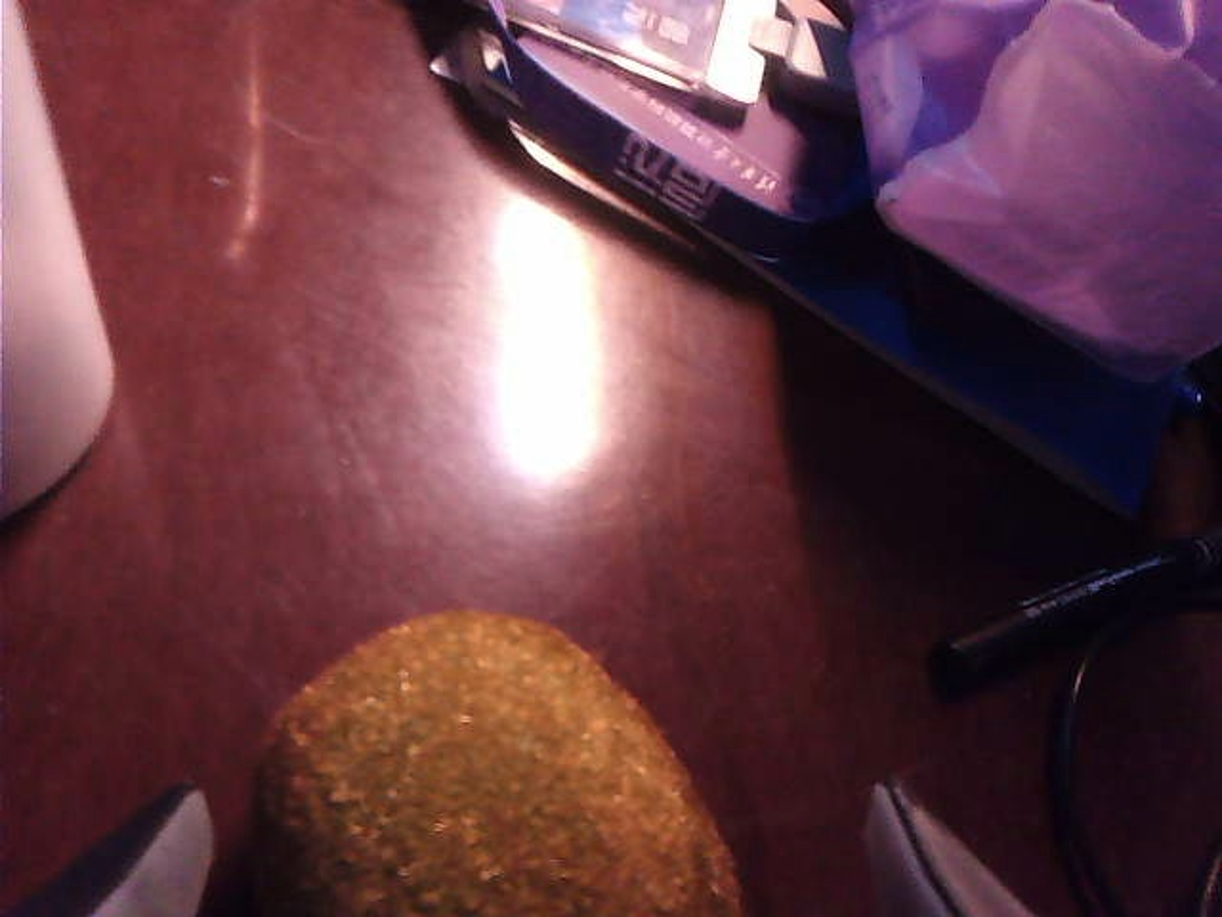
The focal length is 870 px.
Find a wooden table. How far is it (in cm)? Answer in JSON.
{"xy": [382, 381], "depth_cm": 18.0}
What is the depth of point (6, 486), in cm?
13.6
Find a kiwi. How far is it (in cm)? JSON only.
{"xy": [487, 776], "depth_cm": 10.4}
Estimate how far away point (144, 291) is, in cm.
17.2
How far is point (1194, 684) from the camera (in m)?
0.216
